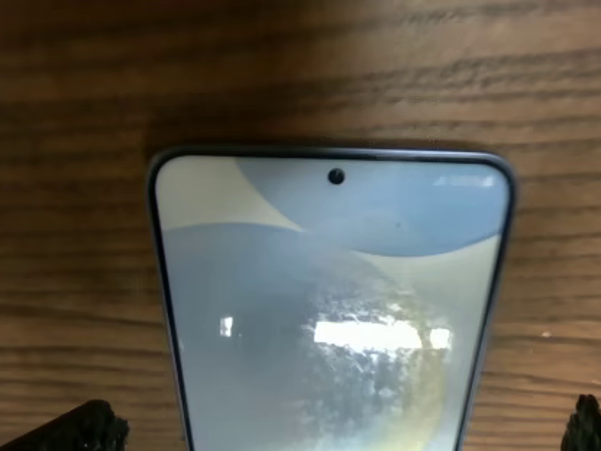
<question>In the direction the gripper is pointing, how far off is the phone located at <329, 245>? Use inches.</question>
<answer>Around 0.9 in.</answer>
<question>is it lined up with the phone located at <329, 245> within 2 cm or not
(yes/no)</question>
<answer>No.</answer>
